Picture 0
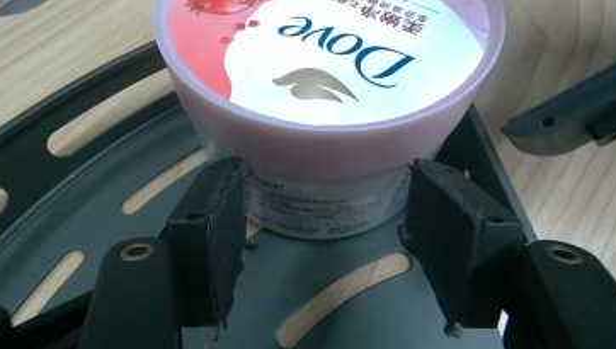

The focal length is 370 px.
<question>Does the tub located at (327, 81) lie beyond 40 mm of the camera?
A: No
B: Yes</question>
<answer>B: Yes</answer>
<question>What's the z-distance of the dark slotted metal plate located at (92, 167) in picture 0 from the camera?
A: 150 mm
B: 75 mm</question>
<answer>A: 150 mm</answer>
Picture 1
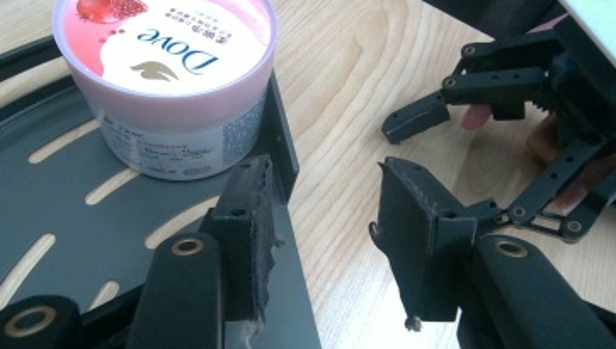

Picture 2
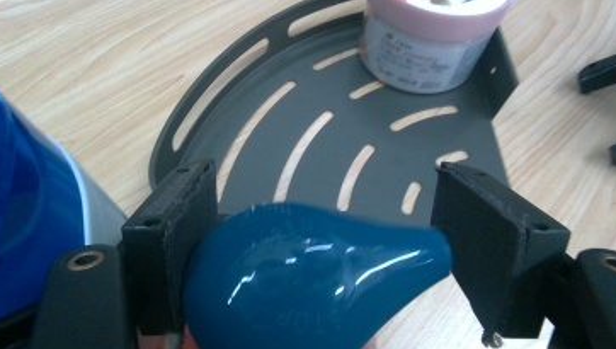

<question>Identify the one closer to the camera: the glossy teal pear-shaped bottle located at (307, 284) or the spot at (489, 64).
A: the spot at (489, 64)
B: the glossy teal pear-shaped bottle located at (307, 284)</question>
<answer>B: the glossy teal pear-shaped bottle located at (307, 284)</answer>
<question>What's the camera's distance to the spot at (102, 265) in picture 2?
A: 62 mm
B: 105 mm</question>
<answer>A: 62 mm</answer>
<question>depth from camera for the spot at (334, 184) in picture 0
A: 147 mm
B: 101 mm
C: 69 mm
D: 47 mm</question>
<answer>B: 101 mm</answer>
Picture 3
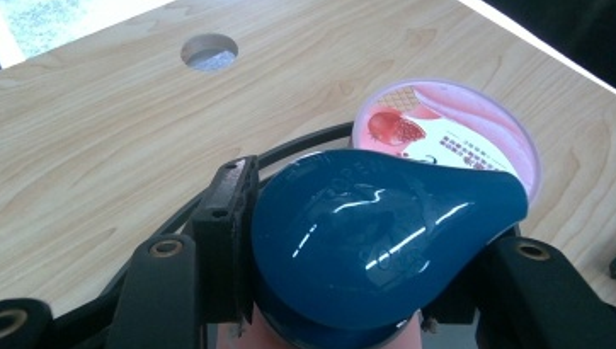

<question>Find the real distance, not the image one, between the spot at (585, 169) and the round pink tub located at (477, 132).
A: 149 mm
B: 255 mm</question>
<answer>A: 149 mm</answer>
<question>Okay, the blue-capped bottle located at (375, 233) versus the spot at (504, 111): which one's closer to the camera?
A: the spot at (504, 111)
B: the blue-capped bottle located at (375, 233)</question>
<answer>B: the blue-capped bottle located at (375, 233)</answer>
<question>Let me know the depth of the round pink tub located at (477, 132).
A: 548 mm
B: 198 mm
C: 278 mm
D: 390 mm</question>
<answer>B: 198 mm</answer>
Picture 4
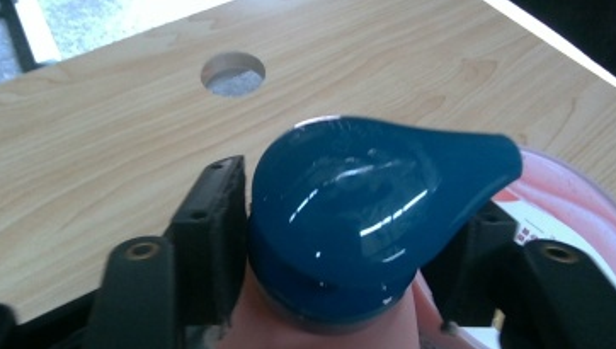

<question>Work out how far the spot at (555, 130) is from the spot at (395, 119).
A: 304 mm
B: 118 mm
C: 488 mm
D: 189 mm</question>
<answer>B: 118 mm</answer>
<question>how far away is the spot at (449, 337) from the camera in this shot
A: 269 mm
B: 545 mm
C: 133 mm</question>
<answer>C: 133 mm</answer>
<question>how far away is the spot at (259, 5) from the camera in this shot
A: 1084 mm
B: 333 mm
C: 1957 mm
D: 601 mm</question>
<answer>B: 333 mm</answer>
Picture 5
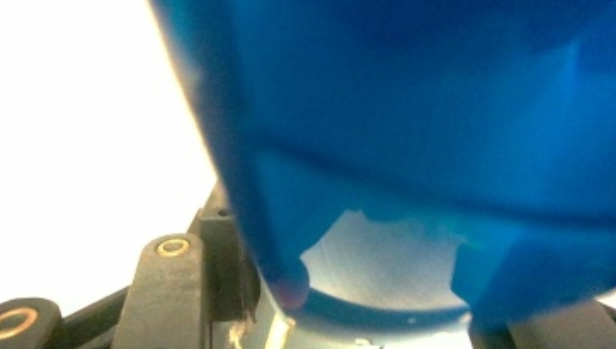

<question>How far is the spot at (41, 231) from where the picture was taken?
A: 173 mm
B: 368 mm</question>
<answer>A: 173 mm</answer>
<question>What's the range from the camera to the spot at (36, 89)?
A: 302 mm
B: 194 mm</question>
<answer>B: 194 mm</answer>
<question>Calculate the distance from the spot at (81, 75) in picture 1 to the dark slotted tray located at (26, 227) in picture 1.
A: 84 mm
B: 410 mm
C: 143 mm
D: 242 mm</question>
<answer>A: 84 mm</answer>
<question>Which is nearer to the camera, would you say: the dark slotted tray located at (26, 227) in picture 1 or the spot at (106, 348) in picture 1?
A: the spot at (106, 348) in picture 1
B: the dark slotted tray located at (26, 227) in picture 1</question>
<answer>A: the spot at (106, 348) in picture 1</answer>
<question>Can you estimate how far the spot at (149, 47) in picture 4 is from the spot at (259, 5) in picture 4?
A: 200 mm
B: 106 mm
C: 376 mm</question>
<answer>B: 106 mm</answer>
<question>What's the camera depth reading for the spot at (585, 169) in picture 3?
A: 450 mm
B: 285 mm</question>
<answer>B: 285 mm</answer>
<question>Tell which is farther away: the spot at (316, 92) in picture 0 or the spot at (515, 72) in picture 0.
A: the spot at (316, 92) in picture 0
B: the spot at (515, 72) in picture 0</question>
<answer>B: the spot at (515, 72) in picture 0</answer>
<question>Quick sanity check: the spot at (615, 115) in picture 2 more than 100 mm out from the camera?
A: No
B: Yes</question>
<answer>B: Yes</answer>
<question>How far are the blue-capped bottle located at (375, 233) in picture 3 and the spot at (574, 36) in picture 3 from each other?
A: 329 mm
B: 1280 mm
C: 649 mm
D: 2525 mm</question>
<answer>B: 1280 mm</answer>
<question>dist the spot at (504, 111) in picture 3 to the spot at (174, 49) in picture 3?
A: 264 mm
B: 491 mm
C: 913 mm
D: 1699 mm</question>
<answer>A: 264 mm</answer>
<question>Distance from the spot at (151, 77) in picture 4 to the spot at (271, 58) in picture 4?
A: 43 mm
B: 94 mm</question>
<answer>B: 94 mm</answer>
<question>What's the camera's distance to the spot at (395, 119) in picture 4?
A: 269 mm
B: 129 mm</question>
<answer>A: 269 mm</answer>
